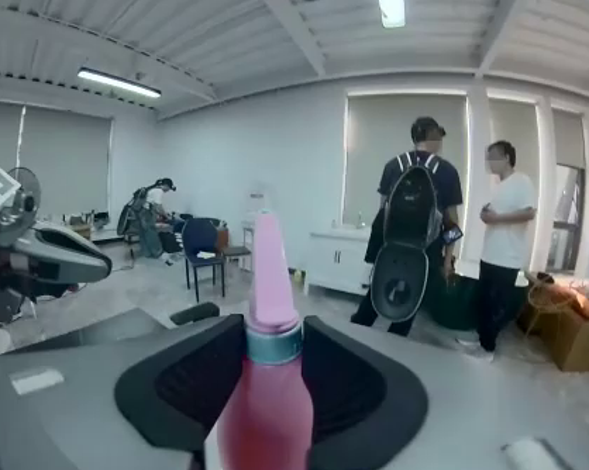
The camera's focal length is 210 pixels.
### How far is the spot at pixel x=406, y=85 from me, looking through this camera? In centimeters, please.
208.5

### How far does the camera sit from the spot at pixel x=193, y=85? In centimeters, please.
250.3

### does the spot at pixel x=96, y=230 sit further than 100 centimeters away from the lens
Yep.

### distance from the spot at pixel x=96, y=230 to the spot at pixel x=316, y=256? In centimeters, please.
415.0

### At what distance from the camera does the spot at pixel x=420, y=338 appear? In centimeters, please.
164.5

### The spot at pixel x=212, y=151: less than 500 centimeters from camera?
Yep.

